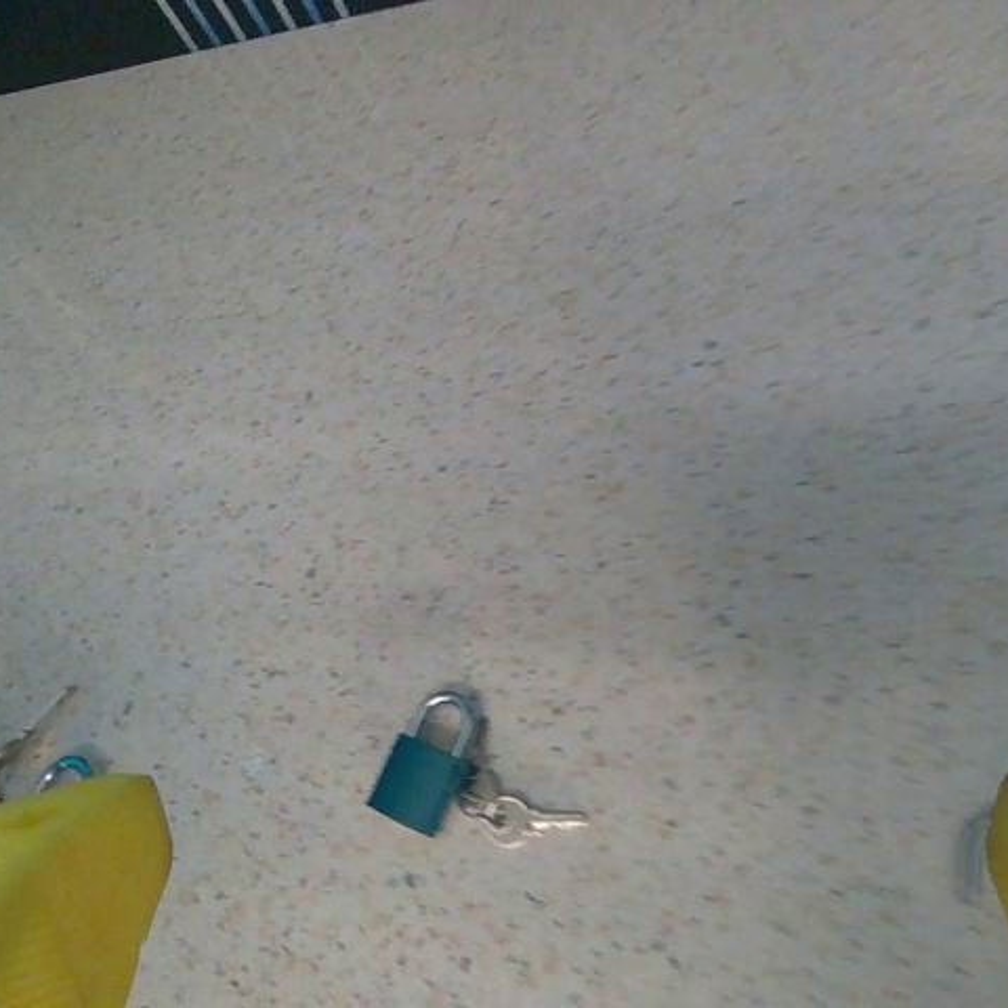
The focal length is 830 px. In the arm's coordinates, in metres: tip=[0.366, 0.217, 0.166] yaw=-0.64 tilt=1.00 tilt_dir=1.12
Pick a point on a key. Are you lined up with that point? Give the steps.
Key: pixel (517, 820)
Going straight down, the gripper lands at: (732, 908)
Offset right in the picture: about -0.061 m
Offset up in the picture: about 0.025 m
Picture right, in the arm's axes = (cos(yaw), sin(yaw)) = (cos(-0.64), sin(-0.64)) = (0.802, -0.597)
Picture up, in the arm's axes = (-sin(yaw), cos(yaw)) = (0.597, 0.802)
Move = offset right * picture right + offset up * picture up = -0.061 * (0.802, -0.597) + 0.025 * (0.597, 0.802) = (-0.034, 0.056) m
Goal = tip + move = (0.366, 0.217) + (-0.034, 0.056) = (0.332, 0.273) m
Distance to move = sqrt((-0.034)^2 + 0.056^2) = 0.066 m
Lined up (within 0.02 m)? 0.066 >= 0.02, so no
